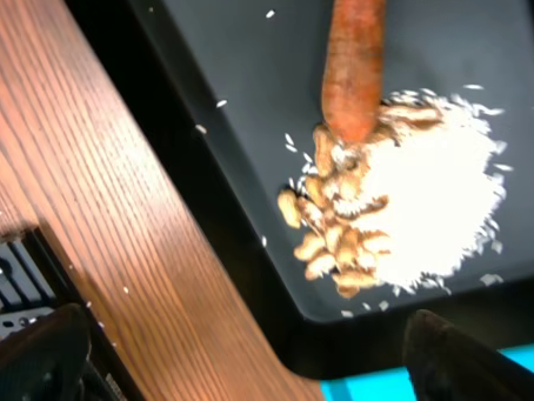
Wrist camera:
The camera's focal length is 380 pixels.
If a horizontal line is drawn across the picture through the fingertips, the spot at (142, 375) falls below it.
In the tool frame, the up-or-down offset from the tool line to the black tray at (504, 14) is 7 cm up.
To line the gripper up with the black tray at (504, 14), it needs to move 11 cm to the right.
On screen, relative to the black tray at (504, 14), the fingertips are lower.
